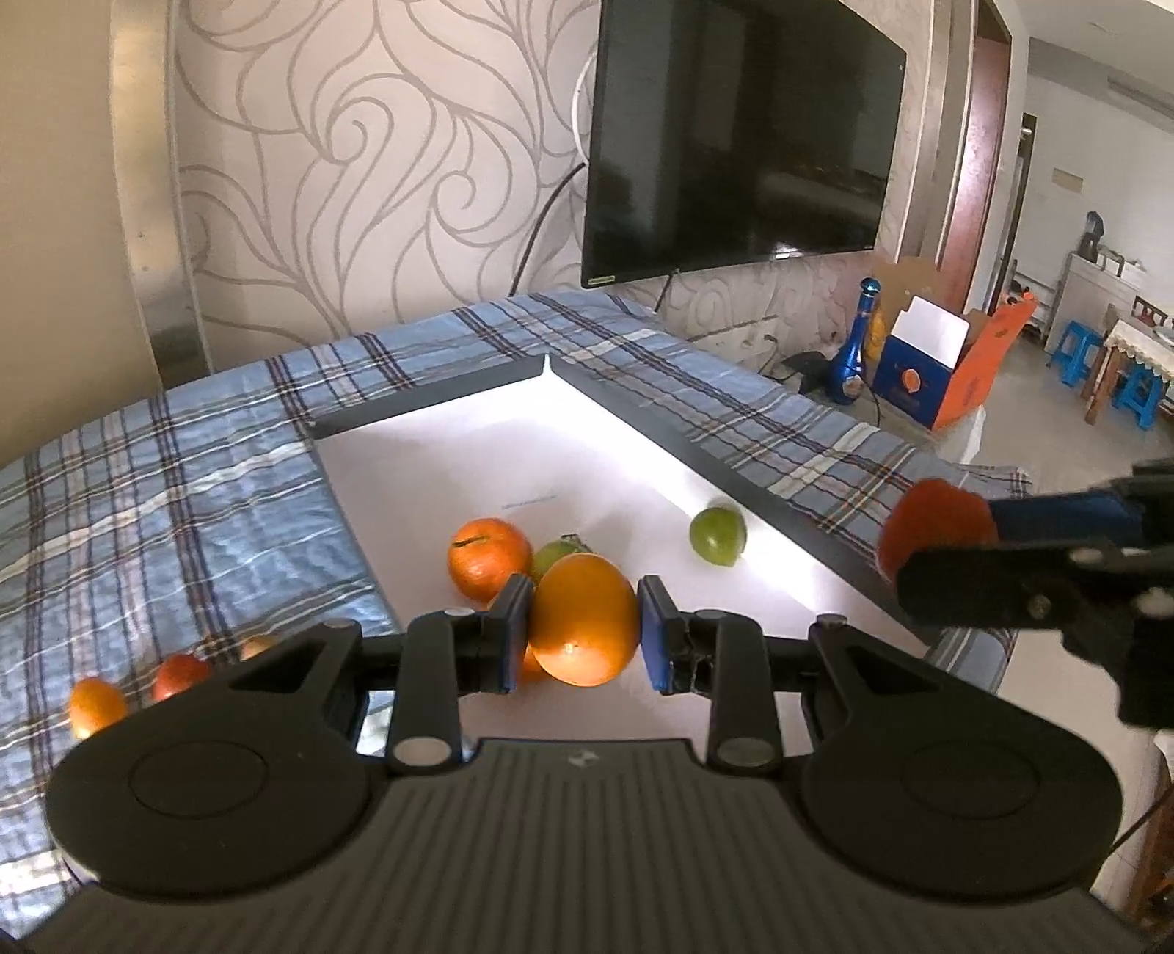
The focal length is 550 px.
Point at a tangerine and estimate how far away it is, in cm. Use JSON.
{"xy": [487, 558], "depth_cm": 22.9}
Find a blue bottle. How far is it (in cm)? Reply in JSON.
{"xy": [858, 344], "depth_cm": 114.9}
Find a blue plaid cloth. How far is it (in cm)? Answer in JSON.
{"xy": [183, 476], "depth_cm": 29.9}
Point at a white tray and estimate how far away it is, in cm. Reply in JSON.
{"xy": [440, 468], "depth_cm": 32.0}
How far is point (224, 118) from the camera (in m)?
0.360
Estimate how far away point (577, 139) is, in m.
0.631
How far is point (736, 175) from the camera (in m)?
0.730
